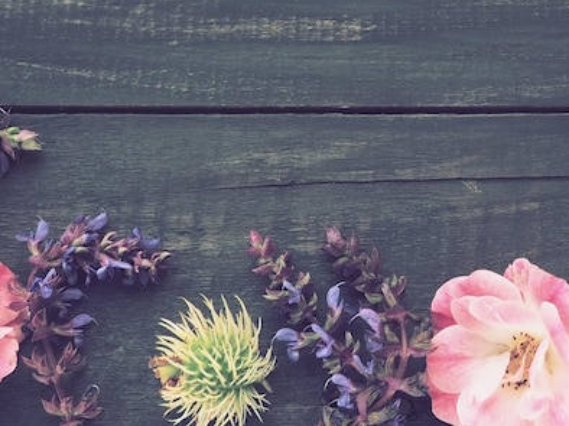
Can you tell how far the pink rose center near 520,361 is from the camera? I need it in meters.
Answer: 0.525 m
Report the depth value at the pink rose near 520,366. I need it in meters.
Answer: 0.525 m
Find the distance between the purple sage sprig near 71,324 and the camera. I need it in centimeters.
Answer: 53.7 cm
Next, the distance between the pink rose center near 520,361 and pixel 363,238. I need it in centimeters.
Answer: 6.9 cm
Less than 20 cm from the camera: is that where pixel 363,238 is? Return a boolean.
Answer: false
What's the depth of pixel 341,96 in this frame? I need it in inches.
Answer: 22.2 in
